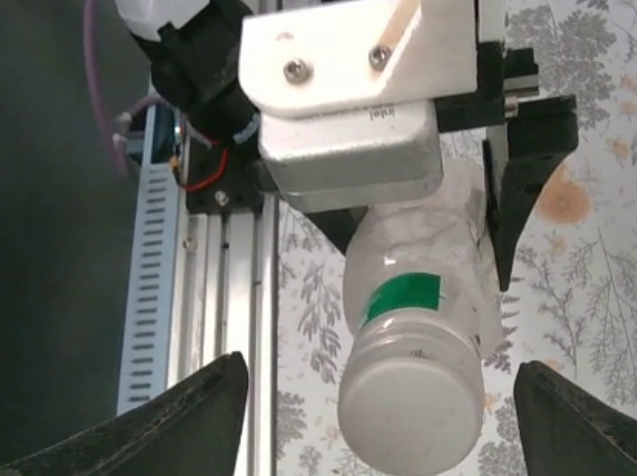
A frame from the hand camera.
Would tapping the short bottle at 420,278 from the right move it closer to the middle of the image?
Yes

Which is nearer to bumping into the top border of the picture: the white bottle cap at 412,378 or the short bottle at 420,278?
The short bottle

